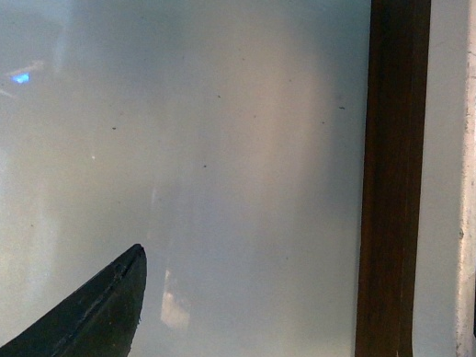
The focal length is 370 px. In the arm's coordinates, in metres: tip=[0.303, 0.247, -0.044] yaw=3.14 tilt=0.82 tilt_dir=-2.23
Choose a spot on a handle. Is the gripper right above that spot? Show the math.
Handle: pixel (448, 179)
Where the gripper would land: (151, 229)
Offset right in the picture: about 0.021 m
Offset up in the picture: about 0.020 m
Picture right, in the arm's axes = (cos(yaw), sin(yaw)) = (cos(3.14), sin(3.14)) = (-1.000, 0.002)
Picture up, in the arm's axes = (-sin(yaw), cos(yaw)) = (-0.002, -1.000)
Move = offset right * picture right + offset up * picture up = 0.021 * (-1.000, 0.002) + 0.020 * (-0.002, -1.000) = (-0.021, -0.020) m
Target = tip + move = (0.303, 0.247) + (-0.021, -0.020) = (0.282, 0.227) m
Length of the move = sqrt((-0.021)^2 + (-0.020)^2) = 0.029 m
Lined up (within 0.02 m)? 0.029 >= 0.02, so no
